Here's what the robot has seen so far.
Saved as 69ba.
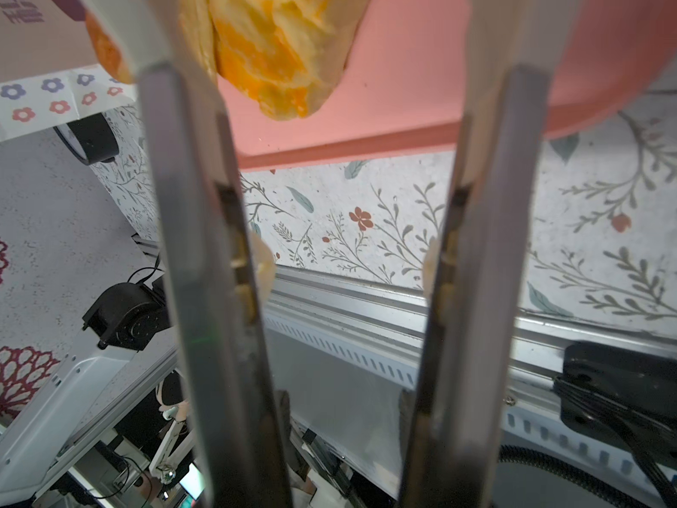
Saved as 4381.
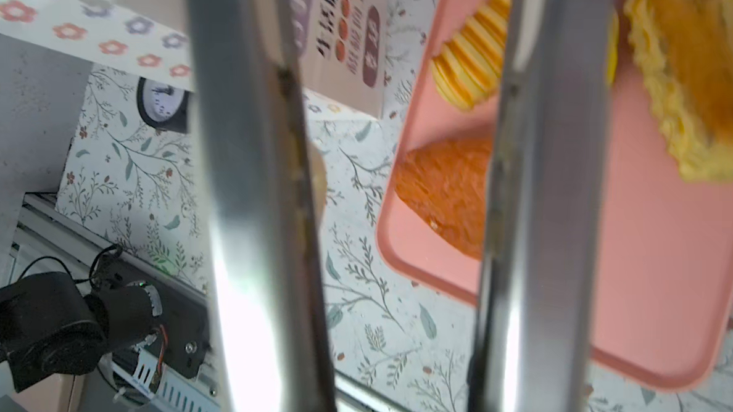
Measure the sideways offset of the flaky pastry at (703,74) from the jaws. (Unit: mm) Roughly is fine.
200 right
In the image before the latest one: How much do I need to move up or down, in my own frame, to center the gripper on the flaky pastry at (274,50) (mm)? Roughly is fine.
100 up
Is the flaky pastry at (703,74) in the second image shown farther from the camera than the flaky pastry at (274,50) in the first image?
Yes
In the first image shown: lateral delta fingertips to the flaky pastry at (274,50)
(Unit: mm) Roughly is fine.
27 left
